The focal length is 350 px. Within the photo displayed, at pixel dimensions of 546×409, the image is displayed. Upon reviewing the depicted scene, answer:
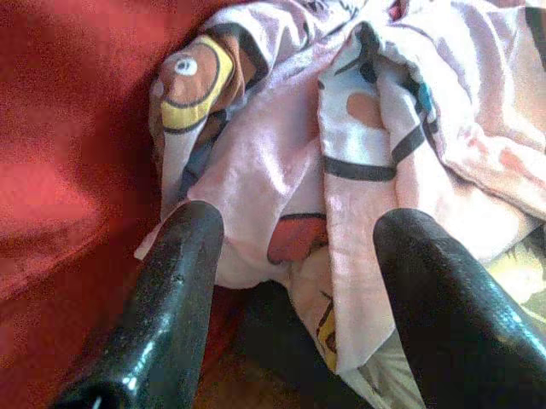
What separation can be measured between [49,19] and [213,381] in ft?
1.91

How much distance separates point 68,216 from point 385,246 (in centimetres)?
15.9

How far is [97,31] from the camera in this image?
0.12m

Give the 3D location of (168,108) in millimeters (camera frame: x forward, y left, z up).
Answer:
(180, 56, 50)

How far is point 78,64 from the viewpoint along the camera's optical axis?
13.0cm

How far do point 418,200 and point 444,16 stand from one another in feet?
0.62

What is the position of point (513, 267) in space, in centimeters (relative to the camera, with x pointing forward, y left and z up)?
(26.4, -18.5, -4.9)

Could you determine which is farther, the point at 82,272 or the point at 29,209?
the point at 82,272

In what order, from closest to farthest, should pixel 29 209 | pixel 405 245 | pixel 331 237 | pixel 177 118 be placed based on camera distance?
pixel 405 245, pixel 29 209, pixel 177 118, pixel 331 237

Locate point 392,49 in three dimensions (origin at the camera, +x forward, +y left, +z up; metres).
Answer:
(0.215, -0.074, 0.097)

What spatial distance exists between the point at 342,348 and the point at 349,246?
64 mm

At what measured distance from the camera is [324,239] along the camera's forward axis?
0.23m

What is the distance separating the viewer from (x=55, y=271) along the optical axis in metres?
0.20

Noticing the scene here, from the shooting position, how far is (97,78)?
14.5cm

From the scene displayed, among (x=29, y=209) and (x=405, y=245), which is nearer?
(x=405, y=245)

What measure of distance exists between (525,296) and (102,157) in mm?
307

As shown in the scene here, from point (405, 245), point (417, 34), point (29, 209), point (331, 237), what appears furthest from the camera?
point (417, 34)

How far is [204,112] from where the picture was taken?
0.635 feet

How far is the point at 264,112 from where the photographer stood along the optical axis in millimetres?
220

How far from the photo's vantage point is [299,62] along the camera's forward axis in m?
0.24

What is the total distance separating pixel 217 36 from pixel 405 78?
0.12 meters

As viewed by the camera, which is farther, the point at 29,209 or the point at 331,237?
the point at 331,237

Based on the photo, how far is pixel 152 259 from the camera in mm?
71
